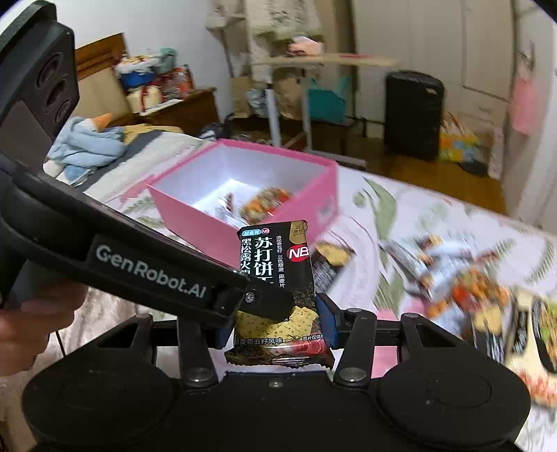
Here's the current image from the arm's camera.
Q: Let me know the depth of the black case @ [414, 111]. Roughly is fine.
A: 1223 mm.
Q: I need the actual distance from the spot at [412, 135] to the pink box @ [194, 216], not the on-screen one. Roughly is fine.
A: 1491 mm.
Q: Which one is farther, camera-wise: the spot at [375, 296] or the blue blanket @ [86, 143]?
A: The blue blanket @ [86, 143].
Q: Can you tell how far the nut-mix packet @ [267, 202] is from the camera? Roughly is fine.
A: 483 mm.
Q: Distance of the pink box @ [194, 216] from the lens? Roughly is fine.
A: 366 mm.
Q: Guess how far the spot at [237, 58] is from the lens. Roughly is fine.
A: 1654 mm.
